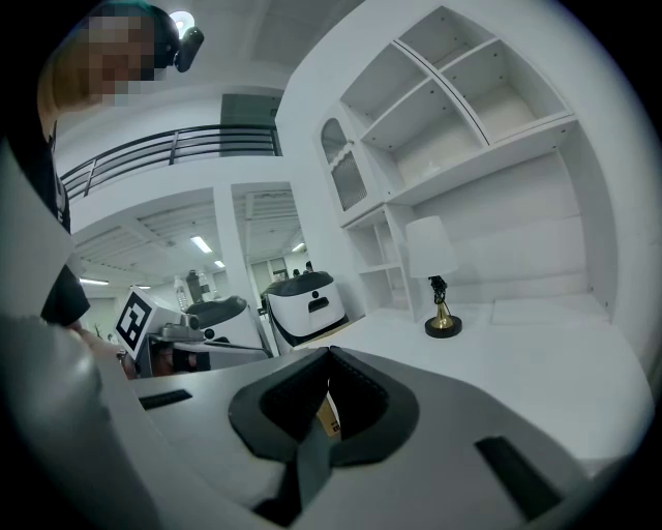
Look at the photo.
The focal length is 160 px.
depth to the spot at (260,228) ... 316.5 cm
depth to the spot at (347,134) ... 61.3 cm
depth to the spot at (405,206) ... 67.2 cm
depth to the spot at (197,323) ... 17.1 cm
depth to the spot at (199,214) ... 206.6 cm
